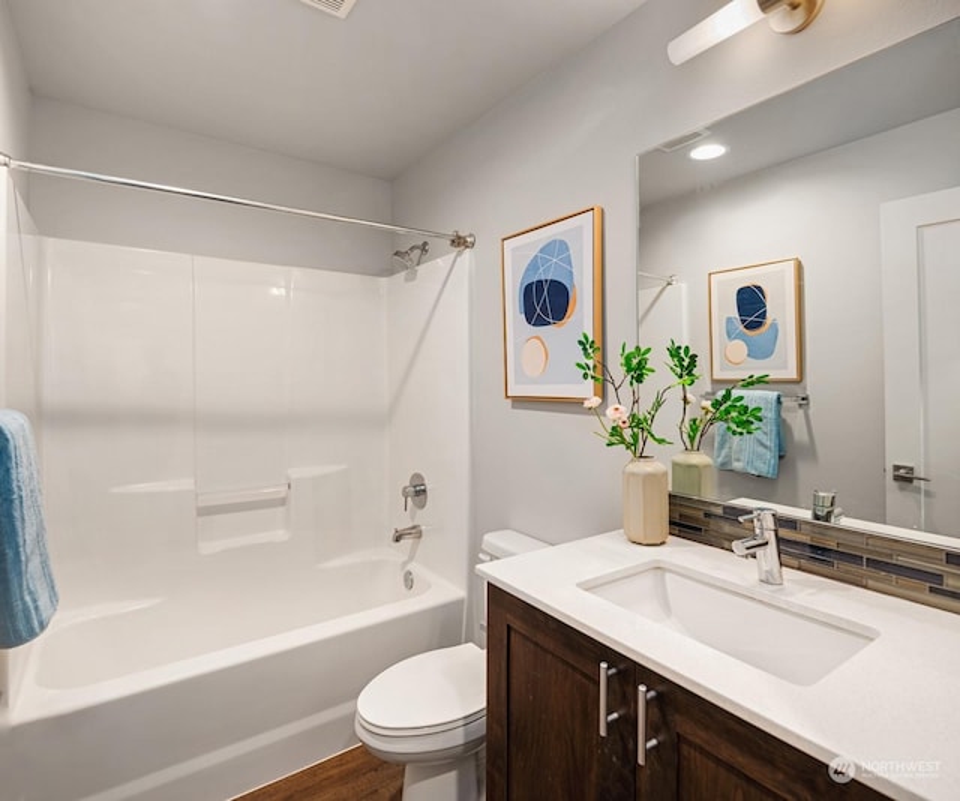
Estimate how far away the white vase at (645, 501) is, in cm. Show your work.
Edge pixels: (646, 457), (645, 546)
Real size ≈ 24.1 cm
Size in the image = √((646 - 645)² + (546 - 457)²) = 89 px
Focal length ≈ 520 px
Distance = focal length × real size / size in the image = 520 × 24.1 / 89 = 140.8 cm
